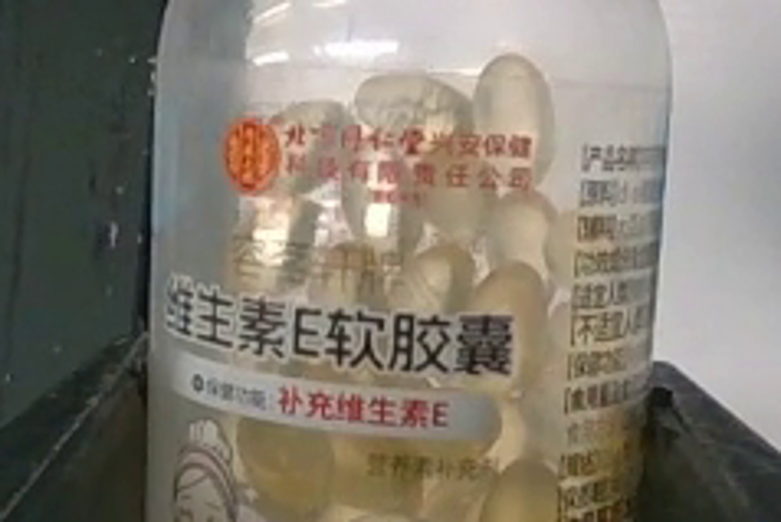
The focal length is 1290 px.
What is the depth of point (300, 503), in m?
0.107
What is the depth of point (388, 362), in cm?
10.3
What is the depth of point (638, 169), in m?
0.112
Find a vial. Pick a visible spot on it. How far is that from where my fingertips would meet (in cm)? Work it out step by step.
Where the fingertips would meet: pixel (394, 384), depth ≈ 14.9 cm
Vial: pixel (408, 149), depth ≈ 10.1 cm
Ahead = object depth - fingertip depth = 10.1 - 14.9 = -4.8 cm
Right of the fingertips ≈ 0.2 cm
Down from the fingertips ≈ -2.4 cm
Distance = sqrt(ahead^2 + right^2 + down^2) = sqrt((-4.8)^2 + 0.2^2 + (-2.4)^2) = 5.4 cm
